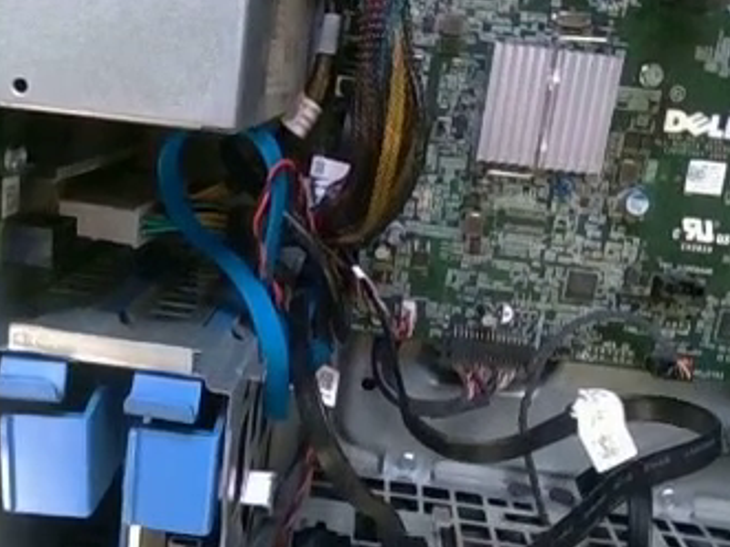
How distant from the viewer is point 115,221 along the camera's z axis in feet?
0.795

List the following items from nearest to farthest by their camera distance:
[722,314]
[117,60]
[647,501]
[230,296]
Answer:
[117,60] < [230,296] < [647,501] < [722,314]

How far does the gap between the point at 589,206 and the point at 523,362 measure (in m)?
0.062

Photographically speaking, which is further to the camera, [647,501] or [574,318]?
[574,318]

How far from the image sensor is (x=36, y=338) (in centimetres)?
19.6

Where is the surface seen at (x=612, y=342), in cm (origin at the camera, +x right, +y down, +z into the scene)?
(9.2, 2.6, 33.4)

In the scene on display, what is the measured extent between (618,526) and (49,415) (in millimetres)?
234

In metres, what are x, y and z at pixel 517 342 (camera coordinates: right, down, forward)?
(0.056, 0.026, 0.333)

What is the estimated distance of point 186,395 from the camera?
0.197 metres

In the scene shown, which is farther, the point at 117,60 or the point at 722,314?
the point at 722,314

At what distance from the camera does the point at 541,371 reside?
0.350 metres

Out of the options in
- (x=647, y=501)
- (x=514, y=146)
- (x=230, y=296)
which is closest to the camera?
(x=230, y=296)

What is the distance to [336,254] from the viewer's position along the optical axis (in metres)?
0.269

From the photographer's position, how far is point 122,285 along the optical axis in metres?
0.238

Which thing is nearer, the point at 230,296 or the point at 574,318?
the point at 230,296

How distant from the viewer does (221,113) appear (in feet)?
0.572

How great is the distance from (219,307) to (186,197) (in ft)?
0.137

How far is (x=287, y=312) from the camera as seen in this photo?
25.0 cm

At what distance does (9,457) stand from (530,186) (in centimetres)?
20.2

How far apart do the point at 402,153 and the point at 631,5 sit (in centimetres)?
11.7

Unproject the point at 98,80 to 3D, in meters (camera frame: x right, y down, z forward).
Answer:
(-0.054, -0.039, 0.173)

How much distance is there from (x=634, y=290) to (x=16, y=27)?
0.781 feet

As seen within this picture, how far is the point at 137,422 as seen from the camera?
0.661ft
